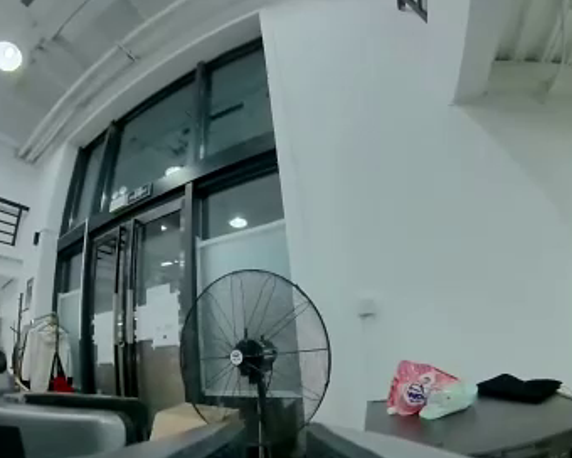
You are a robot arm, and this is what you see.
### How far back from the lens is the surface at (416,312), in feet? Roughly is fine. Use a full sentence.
The depth of the surface at (416,312) is 4 feet.

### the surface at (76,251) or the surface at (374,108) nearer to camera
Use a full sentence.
Of the surface at (76,251) and the surface at (374,108), the one in front from the camera's view is the surface at (374,108).

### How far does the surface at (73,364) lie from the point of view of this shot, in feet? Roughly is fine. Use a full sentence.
The estimated depth of the surface at (73,364) from the camera is 7 feet.

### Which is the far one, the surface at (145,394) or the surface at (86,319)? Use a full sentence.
Of the surface at (145,394) and the surface at (86,319), the one sitting further away is the surface at (86,319).

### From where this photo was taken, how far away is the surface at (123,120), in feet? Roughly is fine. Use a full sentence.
Looking through the camera, the surface at (123,120) is about 12 feet away.

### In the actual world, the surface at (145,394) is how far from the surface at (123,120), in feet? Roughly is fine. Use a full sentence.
Measured point to point, the surface at (145,394) and the surface at (123,120) are 13 feet apart.

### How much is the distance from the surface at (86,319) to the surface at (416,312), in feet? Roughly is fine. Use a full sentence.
Measured in 3D, the distance from the surface at (86,319) to the surface at (416,312) is 10 feet.

